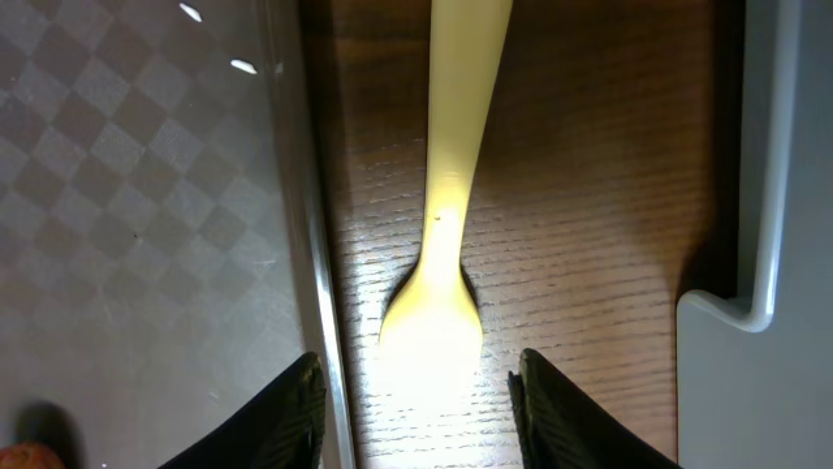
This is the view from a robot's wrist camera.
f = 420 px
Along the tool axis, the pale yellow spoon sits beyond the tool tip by 2 inches.
